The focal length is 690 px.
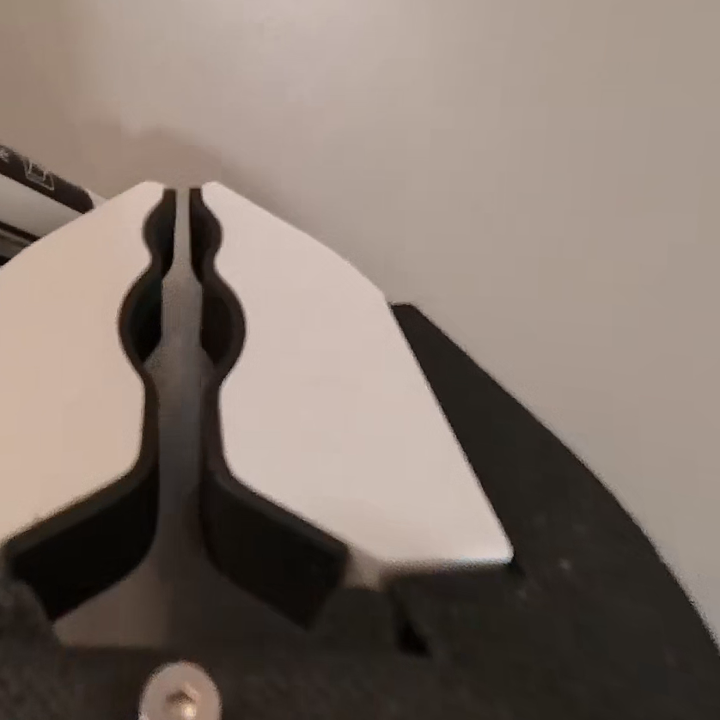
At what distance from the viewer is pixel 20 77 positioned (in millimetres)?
172

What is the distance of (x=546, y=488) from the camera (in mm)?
83

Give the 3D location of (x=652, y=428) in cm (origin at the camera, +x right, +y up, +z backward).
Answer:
(4.5, -0.9, -13.2)

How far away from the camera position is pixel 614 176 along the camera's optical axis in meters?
0.136

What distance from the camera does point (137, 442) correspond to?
0.246ft

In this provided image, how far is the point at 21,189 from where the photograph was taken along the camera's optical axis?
0.118 m

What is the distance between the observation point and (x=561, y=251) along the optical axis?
0.449 ft

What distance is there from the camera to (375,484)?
7.8 cm

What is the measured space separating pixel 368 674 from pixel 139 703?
1.7 centimetres

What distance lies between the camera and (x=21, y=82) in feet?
0.562

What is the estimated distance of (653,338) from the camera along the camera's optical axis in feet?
0.435

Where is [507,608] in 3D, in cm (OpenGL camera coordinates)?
(1.2, -2.1, -7.2)

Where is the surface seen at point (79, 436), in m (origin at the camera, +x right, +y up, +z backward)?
(-0.031, -0.008, -0.074)
